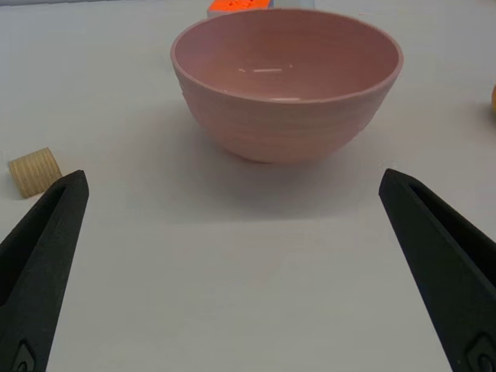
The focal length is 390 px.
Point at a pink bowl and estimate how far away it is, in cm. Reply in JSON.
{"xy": [288, 72], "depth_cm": 32.1}
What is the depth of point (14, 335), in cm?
7.0
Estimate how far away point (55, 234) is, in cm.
9.3
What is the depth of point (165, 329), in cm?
19.3
